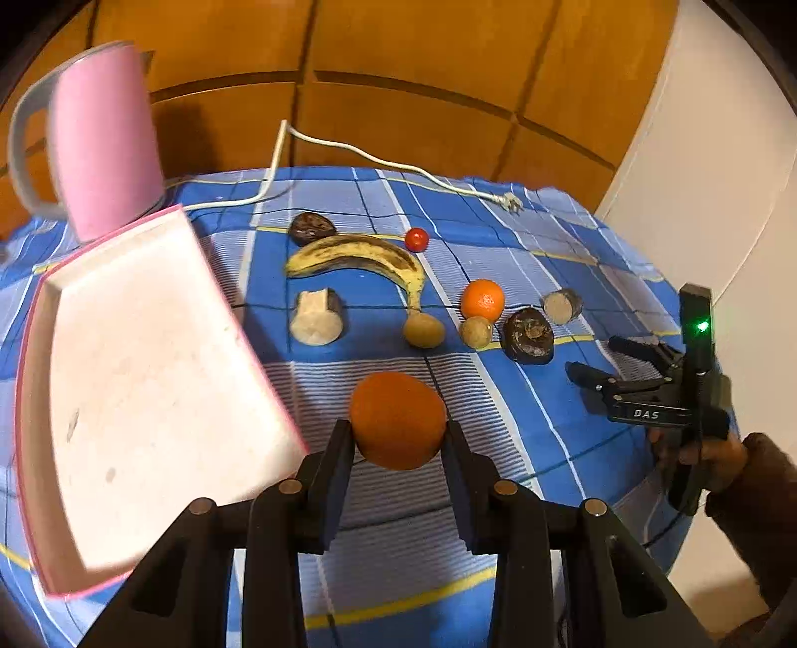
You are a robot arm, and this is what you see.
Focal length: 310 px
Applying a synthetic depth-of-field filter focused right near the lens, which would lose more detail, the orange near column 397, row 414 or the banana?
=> the banana
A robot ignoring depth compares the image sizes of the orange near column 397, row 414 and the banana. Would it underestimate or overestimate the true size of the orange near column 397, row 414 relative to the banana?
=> overestimate
